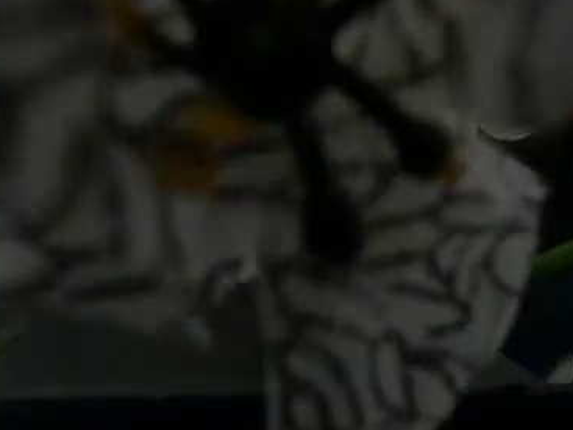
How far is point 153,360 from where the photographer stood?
0.477m

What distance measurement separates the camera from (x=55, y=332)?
0.492m

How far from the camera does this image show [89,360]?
47.0 cm

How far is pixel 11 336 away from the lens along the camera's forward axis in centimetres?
48.3

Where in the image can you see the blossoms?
(386, 283)
